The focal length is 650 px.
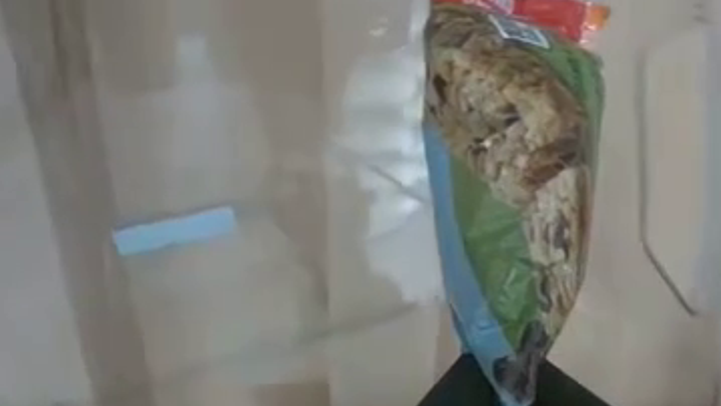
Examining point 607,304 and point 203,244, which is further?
point 607,304

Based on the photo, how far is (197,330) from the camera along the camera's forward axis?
24.8cm

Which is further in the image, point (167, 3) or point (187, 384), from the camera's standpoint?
point (187, 384)

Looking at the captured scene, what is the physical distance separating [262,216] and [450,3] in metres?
0.148

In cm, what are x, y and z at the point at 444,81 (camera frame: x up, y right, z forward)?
(1.7, 1.2, 9.4)

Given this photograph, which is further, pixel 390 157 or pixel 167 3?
pixel 390 157

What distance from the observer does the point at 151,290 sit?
0.239 meters

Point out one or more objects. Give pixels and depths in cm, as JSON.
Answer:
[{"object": "bar", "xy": [517, 173], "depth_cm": 8.8}]

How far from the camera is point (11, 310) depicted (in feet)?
0.767

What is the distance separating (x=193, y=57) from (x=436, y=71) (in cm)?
13.5

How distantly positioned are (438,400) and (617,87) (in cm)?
19.0

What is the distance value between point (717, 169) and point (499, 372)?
21.9cm

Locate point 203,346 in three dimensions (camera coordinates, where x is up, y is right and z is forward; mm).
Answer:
(-55, -59, 251)

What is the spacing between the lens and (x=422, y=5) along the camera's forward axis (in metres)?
0.216

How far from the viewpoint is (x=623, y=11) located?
0.228m

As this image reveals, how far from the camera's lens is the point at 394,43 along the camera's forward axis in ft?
0.720

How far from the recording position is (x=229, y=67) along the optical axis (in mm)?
215

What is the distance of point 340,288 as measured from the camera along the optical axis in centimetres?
25.1
